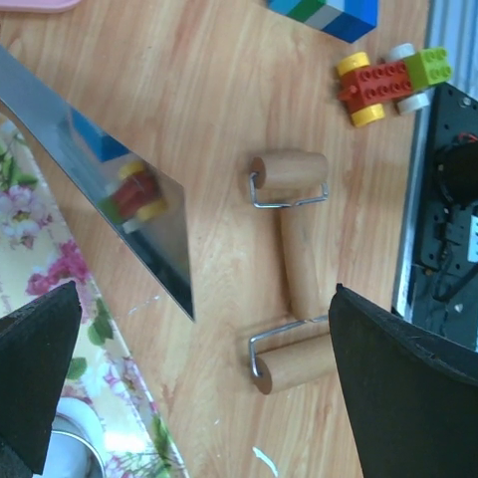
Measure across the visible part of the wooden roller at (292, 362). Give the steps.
Actual span: about 2.9 cm
Endpoints: (288, 346), (299, 384)
Span in pixels = sqrt((299 - 288)^2 + (384 - 346)^2) = 40 px
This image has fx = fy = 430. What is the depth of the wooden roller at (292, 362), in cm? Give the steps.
Depth = focal length * actual span / span in pixels = 430 * 2.9 / 40 = 31.2 cm
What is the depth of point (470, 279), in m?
0.407
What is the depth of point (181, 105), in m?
0.329
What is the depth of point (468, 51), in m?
0.486
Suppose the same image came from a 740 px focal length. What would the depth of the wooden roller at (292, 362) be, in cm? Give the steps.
Depth = focal length * actual span / span in pixels = 740 * 2.9 / 40 = 53.6 cm
